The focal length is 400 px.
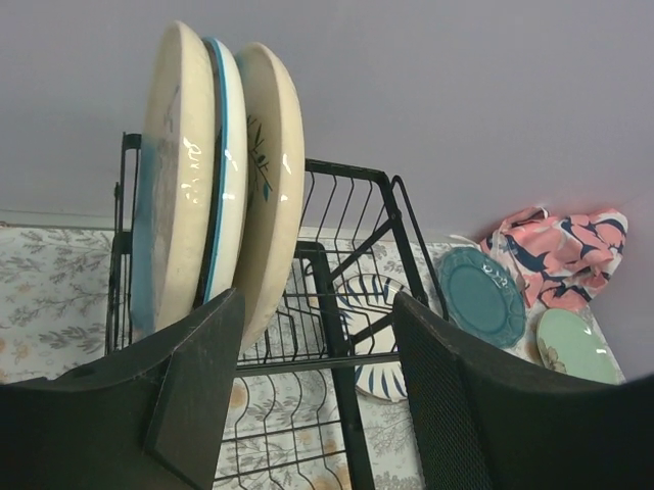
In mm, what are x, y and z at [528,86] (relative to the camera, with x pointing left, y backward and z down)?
(-267, -505, -207)

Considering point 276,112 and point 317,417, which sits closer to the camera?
point 276,112

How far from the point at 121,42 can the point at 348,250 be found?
0.449 m

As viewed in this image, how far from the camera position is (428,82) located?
0.468 metres

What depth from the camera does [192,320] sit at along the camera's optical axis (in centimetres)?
10.9

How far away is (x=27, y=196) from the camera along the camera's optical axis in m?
0.495

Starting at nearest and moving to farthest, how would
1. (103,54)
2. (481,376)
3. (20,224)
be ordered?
(481,376) < (103,54) < (20,224)

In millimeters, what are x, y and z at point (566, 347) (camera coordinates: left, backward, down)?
(-490, -784, 196)

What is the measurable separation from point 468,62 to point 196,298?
42.3 centimetres

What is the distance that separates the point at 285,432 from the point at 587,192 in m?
0.730

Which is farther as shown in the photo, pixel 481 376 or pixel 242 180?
pixel 242 180

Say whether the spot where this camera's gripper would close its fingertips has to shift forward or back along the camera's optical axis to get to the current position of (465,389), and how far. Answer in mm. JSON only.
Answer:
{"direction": "back", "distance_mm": 77}

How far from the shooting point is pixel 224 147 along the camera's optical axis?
0.579 ft

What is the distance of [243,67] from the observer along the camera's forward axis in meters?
0.245

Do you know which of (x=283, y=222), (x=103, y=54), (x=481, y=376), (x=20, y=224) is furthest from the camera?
(x=20, y=224)

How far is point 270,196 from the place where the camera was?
0.643 ft

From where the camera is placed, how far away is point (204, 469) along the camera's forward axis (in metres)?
0.102

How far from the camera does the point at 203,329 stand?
0.336 ft

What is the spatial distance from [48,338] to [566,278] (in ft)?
2.946

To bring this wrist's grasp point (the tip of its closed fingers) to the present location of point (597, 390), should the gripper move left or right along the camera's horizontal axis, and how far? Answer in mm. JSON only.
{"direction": "right", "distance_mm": 31}

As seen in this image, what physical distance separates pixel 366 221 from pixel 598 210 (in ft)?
1.802

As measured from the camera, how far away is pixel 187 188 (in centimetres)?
17.1

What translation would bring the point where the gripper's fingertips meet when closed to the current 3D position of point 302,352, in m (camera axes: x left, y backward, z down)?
(0.021, -0.419, 0.129)

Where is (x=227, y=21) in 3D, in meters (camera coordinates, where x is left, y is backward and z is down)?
(0.083, -0.360, -0.206)

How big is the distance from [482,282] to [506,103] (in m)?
0.366

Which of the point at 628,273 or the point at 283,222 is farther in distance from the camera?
the point at 628,273

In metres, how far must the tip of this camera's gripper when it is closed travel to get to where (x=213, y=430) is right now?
0.058
